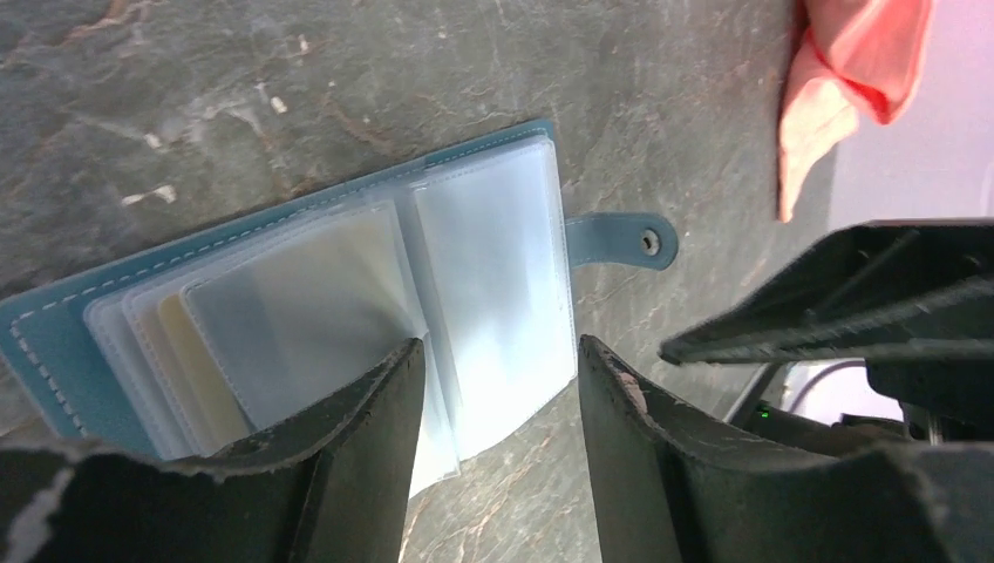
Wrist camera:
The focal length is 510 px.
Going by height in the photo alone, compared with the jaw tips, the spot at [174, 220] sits higher.
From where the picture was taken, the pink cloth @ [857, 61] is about 0.35 meters away.
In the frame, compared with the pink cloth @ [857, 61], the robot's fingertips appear lower.
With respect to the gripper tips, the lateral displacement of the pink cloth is 0.25 meters to the right.
